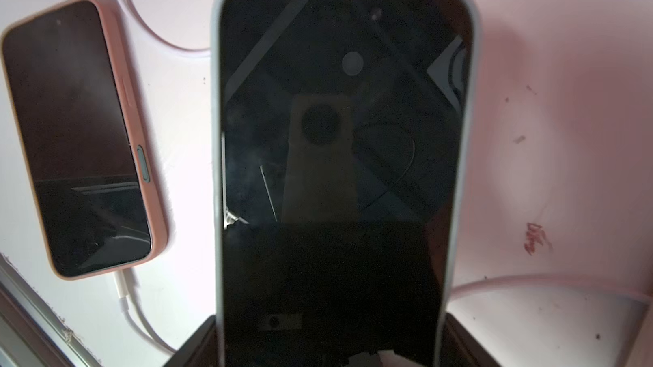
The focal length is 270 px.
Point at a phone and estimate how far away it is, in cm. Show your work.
Pixel: (85, 152)
Edge pixels: (23, 151), (140, 123)
Apparent size = sqrt((140 - 23)^2 + (151 - 123)^2) = 120 px
Actual size ≈ 7.4 cm
Distance from the camera = focal length * actual size / apparent size = 270 * 7.4 / 120 = 16.6 cm
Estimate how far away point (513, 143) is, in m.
0.144
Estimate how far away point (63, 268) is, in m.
0.163
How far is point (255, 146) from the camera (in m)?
0.080
